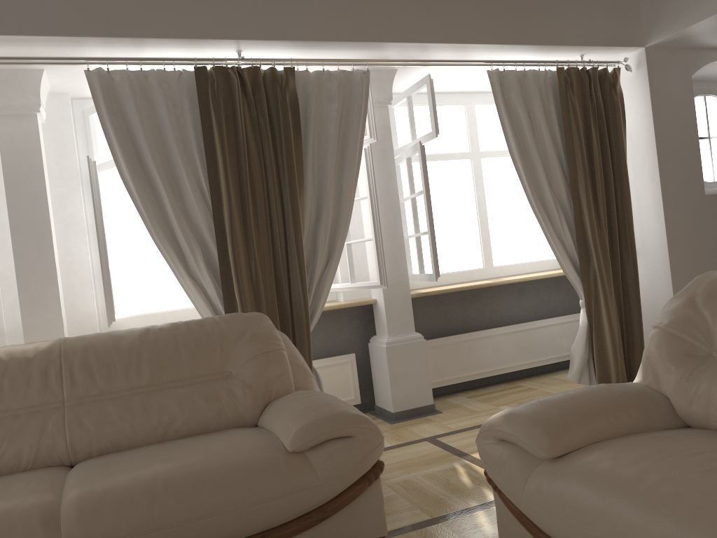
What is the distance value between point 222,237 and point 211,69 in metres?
0.91

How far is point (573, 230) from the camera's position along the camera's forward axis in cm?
428

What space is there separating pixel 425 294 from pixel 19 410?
269 centimetres

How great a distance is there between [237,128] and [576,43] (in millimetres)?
2321

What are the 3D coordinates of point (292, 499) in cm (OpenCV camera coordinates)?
(-22, 76, 205)

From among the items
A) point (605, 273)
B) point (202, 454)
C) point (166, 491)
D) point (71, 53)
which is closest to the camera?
point (166, 491)

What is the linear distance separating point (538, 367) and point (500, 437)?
3224mm

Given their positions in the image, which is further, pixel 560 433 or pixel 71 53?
pixel 71 53

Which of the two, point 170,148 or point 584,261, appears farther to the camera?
point 584,261

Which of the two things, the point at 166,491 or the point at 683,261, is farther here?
the point at 683,261

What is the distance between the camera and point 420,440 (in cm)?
358

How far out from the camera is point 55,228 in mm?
3740

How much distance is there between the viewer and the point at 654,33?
4.21m

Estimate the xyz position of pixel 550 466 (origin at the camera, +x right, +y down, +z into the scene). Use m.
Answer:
(0.54, 0.55, 1.74)

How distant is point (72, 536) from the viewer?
71.5 inches

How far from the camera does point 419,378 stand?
412 centimetres

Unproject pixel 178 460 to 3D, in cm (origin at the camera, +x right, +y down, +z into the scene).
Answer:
(-60, 64, 207)

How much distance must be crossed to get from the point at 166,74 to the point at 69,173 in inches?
38.9

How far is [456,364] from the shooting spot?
457 cm

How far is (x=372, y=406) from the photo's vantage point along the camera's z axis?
4.44 metres

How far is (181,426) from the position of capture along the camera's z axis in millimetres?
2439

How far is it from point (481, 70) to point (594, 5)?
2.71 ft

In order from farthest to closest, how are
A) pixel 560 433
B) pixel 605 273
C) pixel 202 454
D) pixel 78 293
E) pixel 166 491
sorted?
pixel 605 273
pixel 78 293
pixel 202 454
pixel 166 491
pixel 560 433
